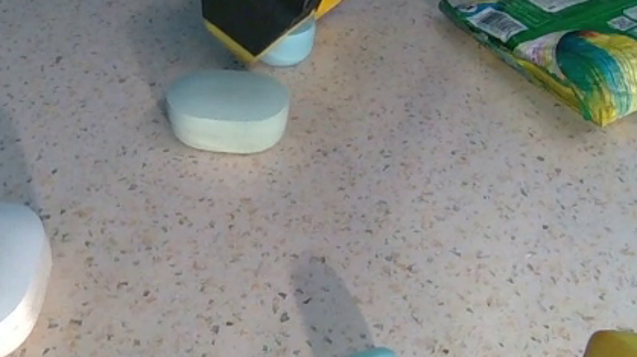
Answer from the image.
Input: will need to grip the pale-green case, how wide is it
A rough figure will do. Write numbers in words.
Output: Fifty-eight millimetres
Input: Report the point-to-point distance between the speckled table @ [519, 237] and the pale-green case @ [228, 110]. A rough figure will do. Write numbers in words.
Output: One hundred forty-two millimetres
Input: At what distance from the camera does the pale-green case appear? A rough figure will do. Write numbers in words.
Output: Two hundred seventy-seven millimetres
